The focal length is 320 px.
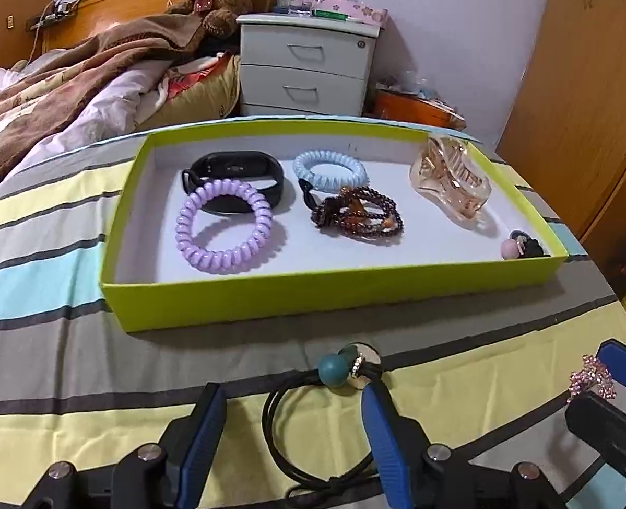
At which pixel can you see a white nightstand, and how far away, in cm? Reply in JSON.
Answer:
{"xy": [308, 68], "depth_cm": 83.0}

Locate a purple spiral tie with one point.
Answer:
(224,227)

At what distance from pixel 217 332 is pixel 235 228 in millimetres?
67

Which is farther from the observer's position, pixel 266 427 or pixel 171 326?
pixel 171 326

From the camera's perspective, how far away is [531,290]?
0.616 feet

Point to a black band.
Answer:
(240, 172)

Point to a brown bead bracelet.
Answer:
(357,214)

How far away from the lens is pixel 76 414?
9.6 centimetres

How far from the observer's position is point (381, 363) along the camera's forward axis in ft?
0.446

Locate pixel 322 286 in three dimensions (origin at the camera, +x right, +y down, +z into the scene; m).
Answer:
(0.004, 0.013, 0.133)

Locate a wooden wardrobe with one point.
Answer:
[600,104]

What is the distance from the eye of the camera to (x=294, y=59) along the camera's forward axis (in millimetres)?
817

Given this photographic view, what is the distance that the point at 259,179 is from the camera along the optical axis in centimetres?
22.0

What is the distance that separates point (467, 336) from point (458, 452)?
0.063 m

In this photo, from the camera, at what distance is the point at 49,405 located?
0.309ft

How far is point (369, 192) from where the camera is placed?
195 millimetres

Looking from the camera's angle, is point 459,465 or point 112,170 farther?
point 112,170

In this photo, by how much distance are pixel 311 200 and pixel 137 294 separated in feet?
0.373

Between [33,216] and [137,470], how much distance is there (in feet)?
0.748

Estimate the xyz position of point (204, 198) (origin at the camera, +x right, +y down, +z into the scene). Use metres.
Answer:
(-0.059, -0.032, 0.168)

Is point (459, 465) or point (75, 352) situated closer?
point (459, 465)

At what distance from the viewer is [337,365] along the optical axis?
120 mm

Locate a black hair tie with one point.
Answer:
[318,434]
